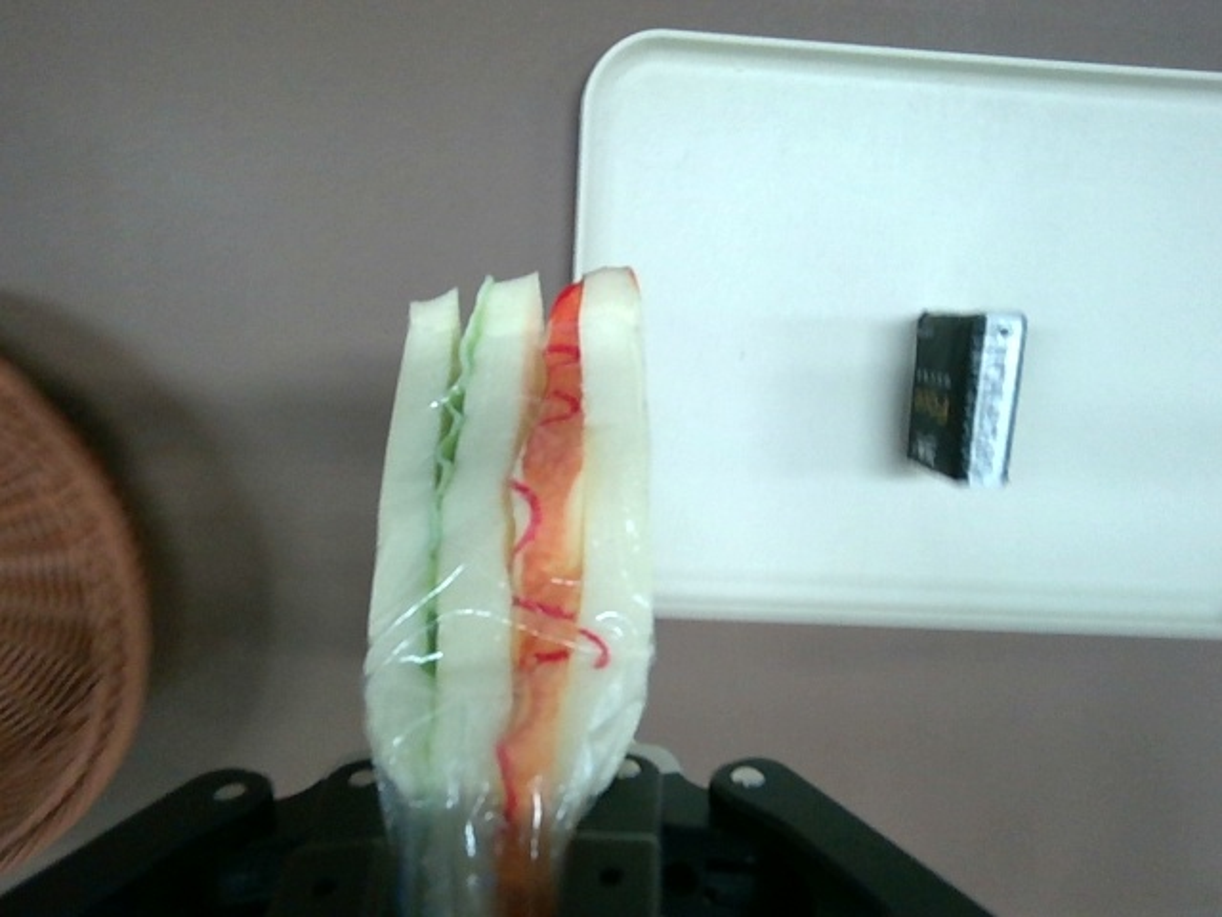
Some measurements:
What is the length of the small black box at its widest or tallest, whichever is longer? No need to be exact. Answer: Roughly 71 millimeters at its longest.
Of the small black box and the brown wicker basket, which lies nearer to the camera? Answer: It's the small black box.
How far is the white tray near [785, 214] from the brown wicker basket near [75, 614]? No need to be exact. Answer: 396 millimeters
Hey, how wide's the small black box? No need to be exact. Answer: Maybe 48 millimeters.
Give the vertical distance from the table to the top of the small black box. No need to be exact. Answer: It reaches 56 millimeters.
